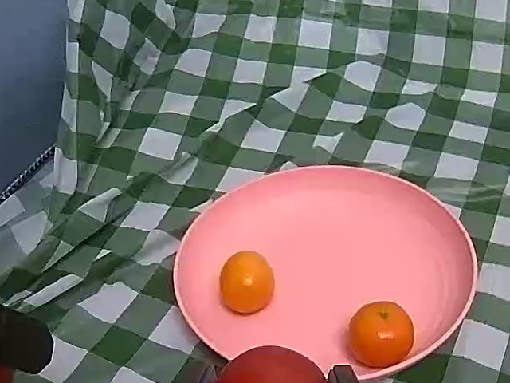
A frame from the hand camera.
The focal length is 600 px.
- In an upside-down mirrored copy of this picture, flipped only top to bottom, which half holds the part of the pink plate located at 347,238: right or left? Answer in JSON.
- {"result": "right"}
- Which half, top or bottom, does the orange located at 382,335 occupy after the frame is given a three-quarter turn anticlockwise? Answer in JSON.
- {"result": "bottom"}
